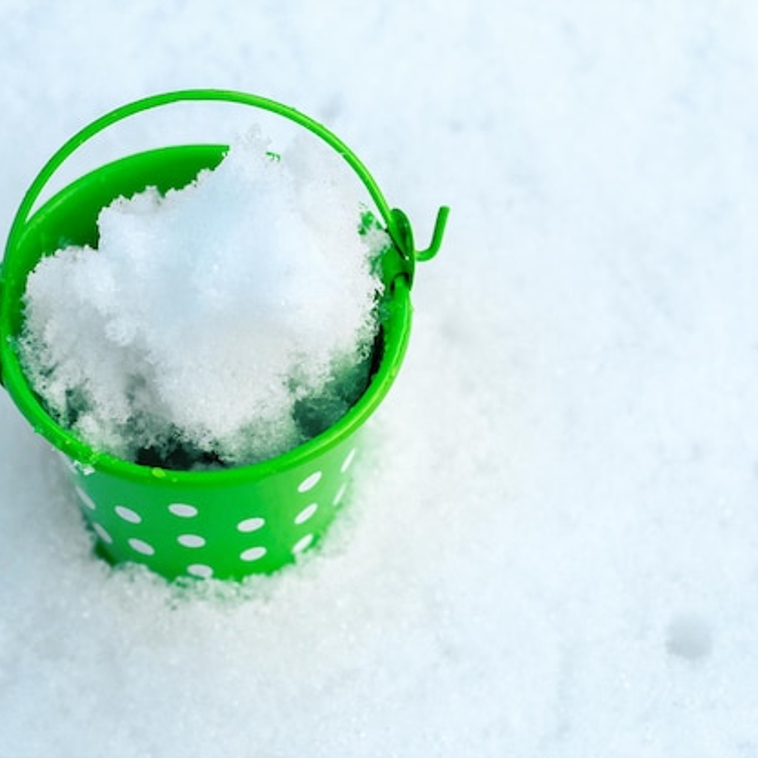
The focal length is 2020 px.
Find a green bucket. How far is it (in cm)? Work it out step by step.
Position in the image: (168, 497)
Opposite edges: (95, 122), (262, 569)
Span in pixels = √((262 - 95)² + (569 - 122)²) = 477 px
True span ≈ 9.1 cm
Depth = focal length · true span / span in pixels = 2020 · 9.1 / 477 = 38.5 cm
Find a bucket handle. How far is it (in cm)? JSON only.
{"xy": [389, 213], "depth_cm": 38.6}
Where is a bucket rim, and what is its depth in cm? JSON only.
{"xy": [182, 477], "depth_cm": 36.2}
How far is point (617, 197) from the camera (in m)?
0.471
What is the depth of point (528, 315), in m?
0.454
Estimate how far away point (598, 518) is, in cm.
43.3
